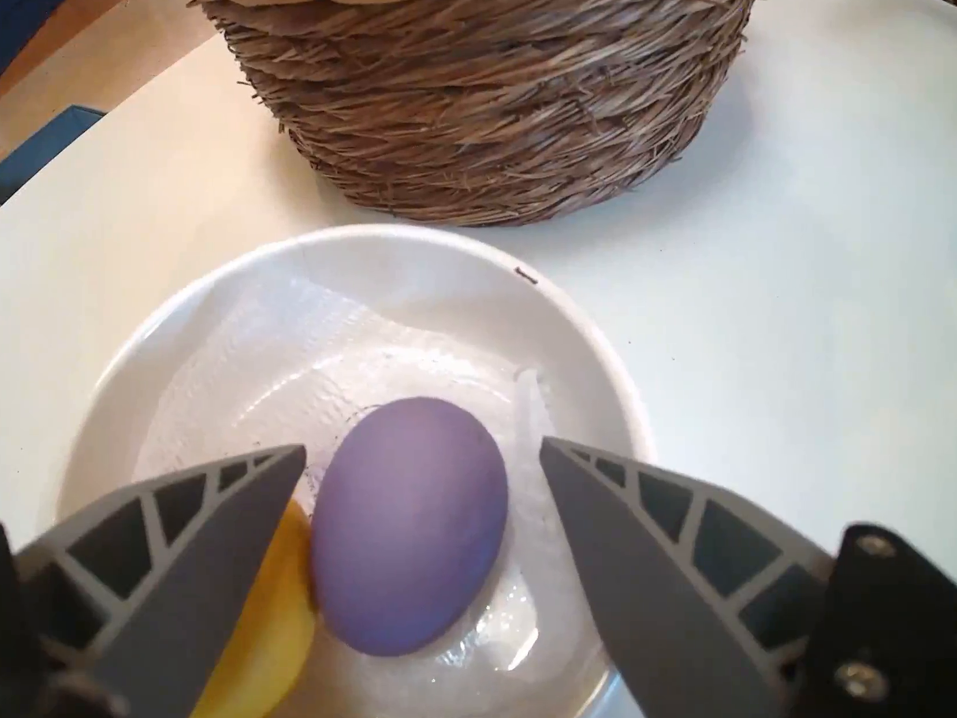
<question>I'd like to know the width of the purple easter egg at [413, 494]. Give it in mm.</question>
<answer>39 mm</answer>
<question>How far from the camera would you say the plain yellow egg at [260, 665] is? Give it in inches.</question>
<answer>3.9 in</answer>
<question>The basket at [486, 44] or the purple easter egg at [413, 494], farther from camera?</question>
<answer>the basket</answer>
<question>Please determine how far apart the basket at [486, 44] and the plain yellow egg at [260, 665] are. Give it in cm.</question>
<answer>15.4 cm</answer>
